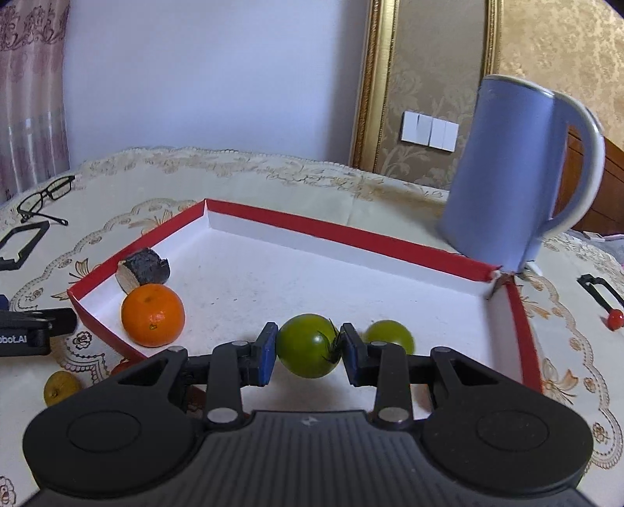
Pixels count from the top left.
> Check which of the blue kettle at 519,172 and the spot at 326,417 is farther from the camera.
blue kettle at 519,172
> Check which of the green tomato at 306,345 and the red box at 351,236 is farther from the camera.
red box
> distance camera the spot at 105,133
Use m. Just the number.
0.875
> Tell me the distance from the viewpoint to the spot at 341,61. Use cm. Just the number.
73.8
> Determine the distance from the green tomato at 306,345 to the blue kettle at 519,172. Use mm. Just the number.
298
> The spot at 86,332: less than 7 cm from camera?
no
